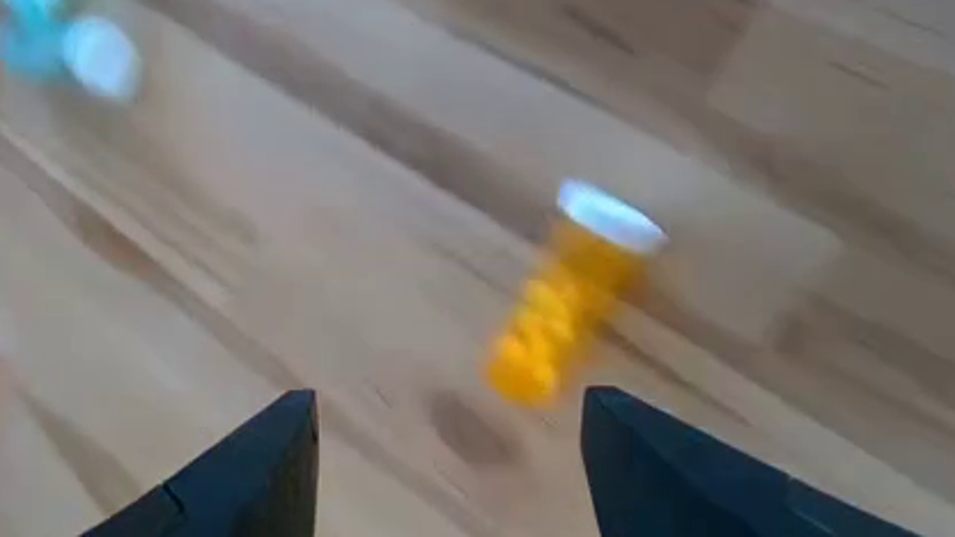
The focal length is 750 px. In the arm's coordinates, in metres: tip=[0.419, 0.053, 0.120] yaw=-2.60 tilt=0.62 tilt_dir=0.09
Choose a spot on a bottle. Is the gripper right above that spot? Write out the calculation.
Bottle: pixel (602, 244)
Going straight down, the gripper lands at: (660, 317)
Gap right in the picture: about -0.015 m
Gap up in the picture: about 0.020 m
Picture right, in the arm's axes = (cos(yaw), sin(yaw)) = (cos(-2.60), sin(-2.60)) = (-0.857, -0.516)
Picture up, in the arm's axes = (-sin(yaw), cos(yaw)) = (0.516, -0.857)
Move = gap right * picture right + gap up * picture up = -0.015 * (-0.857, -0.516) + 0.020 * (0.516, -0.857) = (0.023, -0.009) m
Target = tip + move = (0.419, 0.053) + (0.023, -0.009) = (0.442, 0.044) m
Distance to move = sqrt(0.023^2 + (-0.009)^2) = 0.025 m
Lined up (within 0.02 m)? 0.025 >= 0.02, so no
